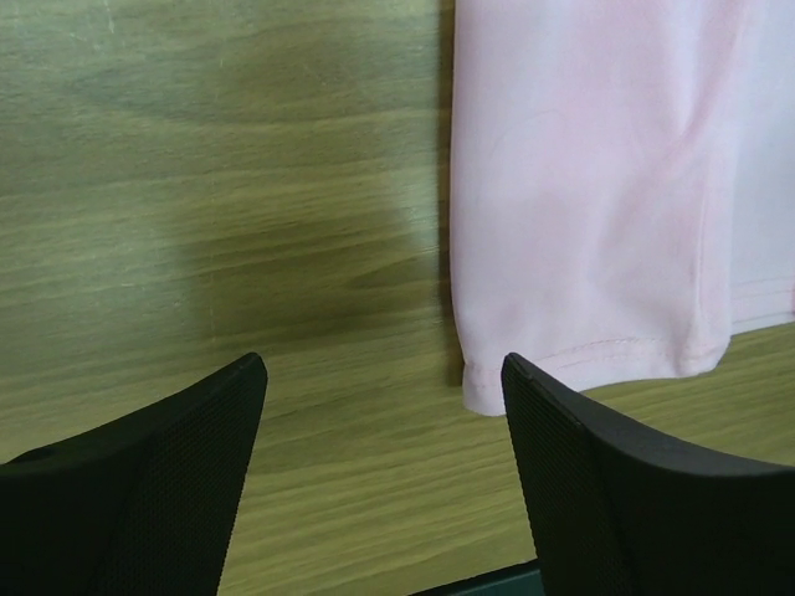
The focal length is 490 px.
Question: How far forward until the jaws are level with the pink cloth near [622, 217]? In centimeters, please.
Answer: 5.5

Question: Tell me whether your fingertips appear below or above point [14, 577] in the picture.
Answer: above

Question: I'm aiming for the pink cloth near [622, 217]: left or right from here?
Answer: right

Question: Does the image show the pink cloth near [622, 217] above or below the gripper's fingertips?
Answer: above

